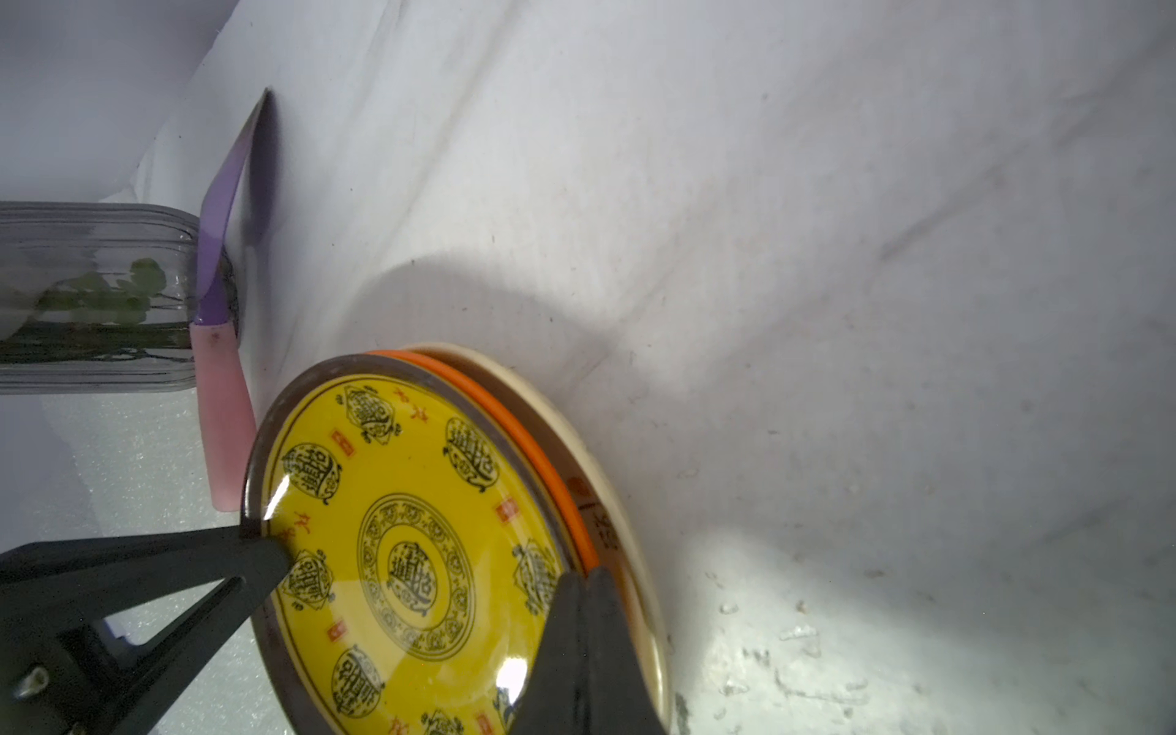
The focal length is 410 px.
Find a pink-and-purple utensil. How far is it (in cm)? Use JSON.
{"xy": [220, 407], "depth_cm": 22.4}
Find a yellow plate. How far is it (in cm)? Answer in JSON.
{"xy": [407, 559], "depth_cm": 14.4}
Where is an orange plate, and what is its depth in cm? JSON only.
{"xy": [541, 461], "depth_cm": 10.3}
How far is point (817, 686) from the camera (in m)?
0.094
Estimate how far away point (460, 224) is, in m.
0.143
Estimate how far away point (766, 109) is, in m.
0.089
